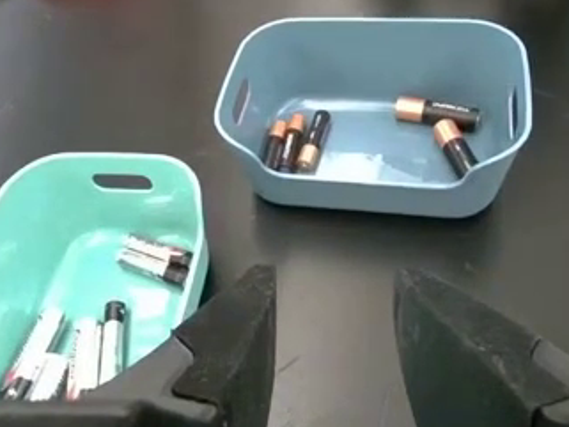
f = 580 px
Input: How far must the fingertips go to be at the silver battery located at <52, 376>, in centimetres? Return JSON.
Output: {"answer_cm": 21.3}
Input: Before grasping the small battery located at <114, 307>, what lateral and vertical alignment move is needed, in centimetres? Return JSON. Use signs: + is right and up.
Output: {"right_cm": -9.7, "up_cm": -9.8}
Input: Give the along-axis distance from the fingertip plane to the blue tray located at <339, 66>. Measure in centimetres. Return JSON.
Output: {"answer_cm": 26.5}
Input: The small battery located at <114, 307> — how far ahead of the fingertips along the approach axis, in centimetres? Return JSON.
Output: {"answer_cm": 15.9}
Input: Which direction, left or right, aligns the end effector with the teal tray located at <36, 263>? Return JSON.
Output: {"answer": "left"}
